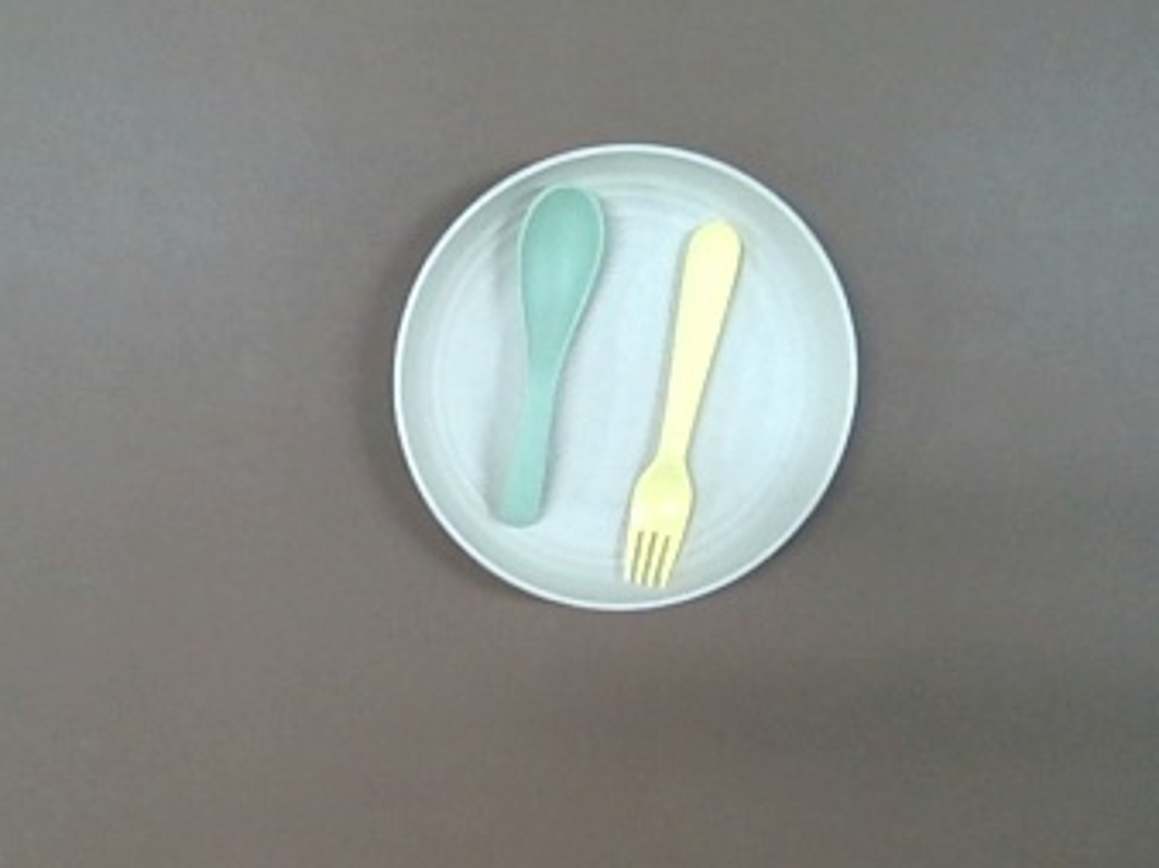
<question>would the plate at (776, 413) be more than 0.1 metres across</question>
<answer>Yes.</answer>
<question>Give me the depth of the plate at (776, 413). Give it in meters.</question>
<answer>0.591 metres.</answer>
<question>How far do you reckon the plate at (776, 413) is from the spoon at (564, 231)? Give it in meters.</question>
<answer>0.125 metres.</answer>
